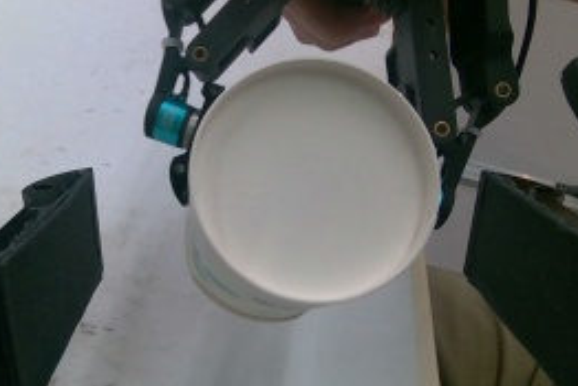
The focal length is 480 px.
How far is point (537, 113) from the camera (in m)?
1.37
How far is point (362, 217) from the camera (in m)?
0.12
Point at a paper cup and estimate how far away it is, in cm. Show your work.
Pixel: (314, 166)
Edge pixels: (190, 189), (437, 189)
Span in the image = 437 - 190 = 247 px
Physical span ≈ 6.3 cm
Distance = focal length * physical span / span in the image = 480 * 6.3 / 247 = 12.2 cm
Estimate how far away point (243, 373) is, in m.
0.22
